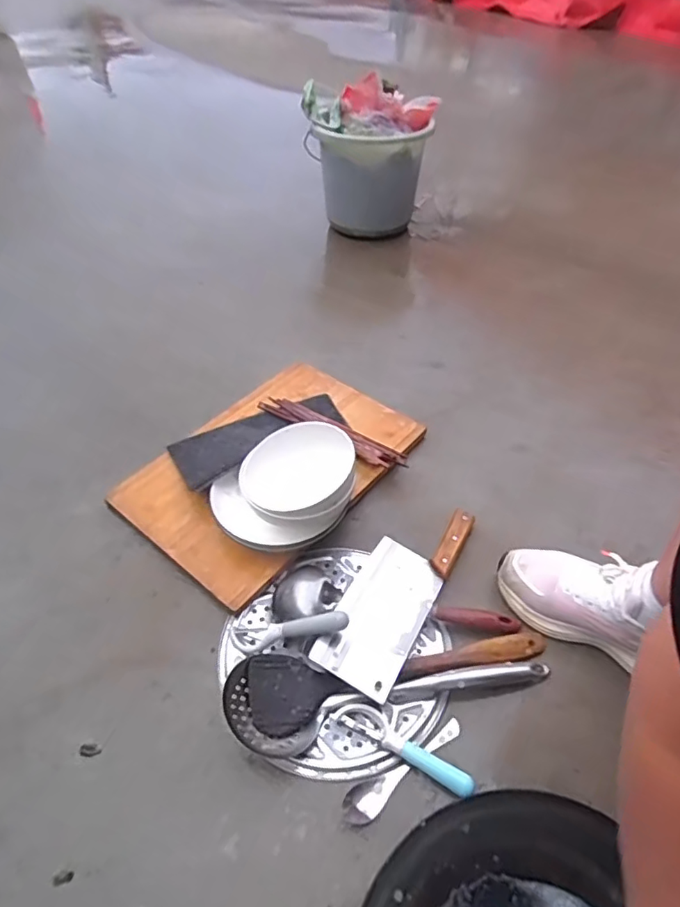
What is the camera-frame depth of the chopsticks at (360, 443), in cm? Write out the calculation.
Edge pixels: (269, 398), (406, 466)
True size across the view ≈ 25.5 cm
Size in the image = √((406 - 269)² + (466 - 398)²) = 153 px
Focal length ≈ 540 px
Depth = focal length × true size / size in the image = 540 × 25.5 / 153 = 90.0 cm
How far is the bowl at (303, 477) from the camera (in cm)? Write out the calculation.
Edge pixels: (239, 471), (354, 471)
True size across the view ≈ 16.1 cm
Size in the image = 354 - 239 = 115 px
Depth = focal length × true size / size in the image = 540 × 16.1 / 115 = 75.6 cm
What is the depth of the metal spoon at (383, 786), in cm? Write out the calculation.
Edge pixels: (348, 823), (452, 718)
True size across the view ≈ 16.1 cm
Size in the image = √((452 - 348)² + (823 - 718)²) = 148 px
Depth = focal length × true size / size in the image = 540 × 16.1 / 148 = 58.7 cm
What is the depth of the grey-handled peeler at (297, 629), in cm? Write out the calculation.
Edge pixels: (233, 642), (348, 623)
True size across the view ≈ 14.4 cm
Size in the image = √((348 - 233)² + (642 - 623)²) = 117 px
Depth = focal length × true size / size in the image = 540 × 14.4 / 117 = 66.5 cm
